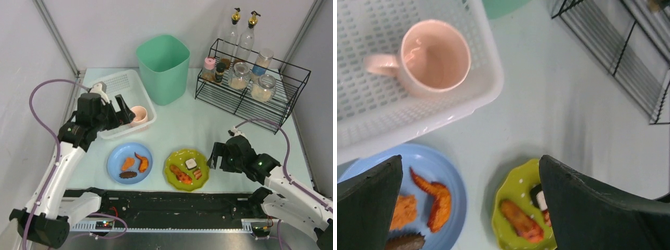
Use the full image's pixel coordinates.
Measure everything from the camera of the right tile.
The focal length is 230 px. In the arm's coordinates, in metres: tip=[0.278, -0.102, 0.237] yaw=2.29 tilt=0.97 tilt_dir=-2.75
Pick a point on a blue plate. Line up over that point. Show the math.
Blue plate: at (455, 178)
Where the gripper would land: (412, 146)
Gap right in the picture ≈ 0.070 m
Gap up in the picture ≈ -0.053 m
Picture right, in the arm's axes = (cos(yaw), sin(yaw)) = (cos(2.29), sin(2.29)) = (-0.659, 0.752)
Picture up, in the arm's axes = (-sin(yaw), cos(yaw)) = (-0.752, -0.659)
Move = gap right × picture right + gap up × picture up = 0.070 × (-0.659, 0.752) + (-0.053) × (-0.752, -0.659) = (-0.006, 0.088) m
Goal = tip + move = (0.278, -0.102) + (-0.006, 0.088) = (0.272, -0.014) m
Length of the move = √((-0.006)² + 0.088²) = 0.088 m
Lined up before the move (within 0.02 m)? 0.088 ≥ 0.02, so no
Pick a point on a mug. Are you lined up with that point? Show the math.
Mug: at (431, 56)
Where the gripper would land: (412, 146)
Gap right in the picture ≈ 0.032 m
Gap up in the picture ≈ 0.140 m
Picture right, in the arm's axes = (cos(yaw), sin(yaw)) = (cos(2.29), sin(2.29)) = (-0.659, 0.752)
Picture up, in the arm's axes = (-sin(yaw), cos(yaw)) = (-0.752, -0.659)
Move = gap right × picture right + gap up × picture up = 0.032 × (-0.659, 0.752) + 0.140 × (-0.752, -0.659) = (-0.126, -0.068) m
Goal = tip + move = (0.278, -0.102) + (-0.126, -0.068) = (0.152, -0.170) m
Length of the move = √((-0.126)² + (-0.068)²) = 0.143 m
Lined up (within 0.02 m)? 0.143 ≥ 0.02, so no
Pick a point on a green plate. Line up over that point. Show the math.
Green plate: at (512, 186)
Where the gripper would land: (412, 146)
Gap right in the picture ≈ 0.187 m
Gap up in the picture ≈ -0.080 m
Picture right, in the arm's axes = (cos(yaw), sin(yaw)) = (cos(2.29), sin(2.29)) = (-0.659, 0.752)
Picture up, in the arm's axes = (-sin(yaw), cos(yaw)) = (-0.752, -0.659)
Move = gap right × picture right + gap up × picture up = 0.187 × (-0.659, 0.752) + (-0.080) × (-0.752, -0.659) = (-0.063, 0.193) m
Goal = tip + move = (0.278, -0.102) + (-0.063, 0.193) = (0.215, 0.091) m
Length of the move = √((-0.063)² + 0.193²) = 0.203 m
Lined up before the move (within 0.02 m)? 0.203 ≥ 0.02, so no
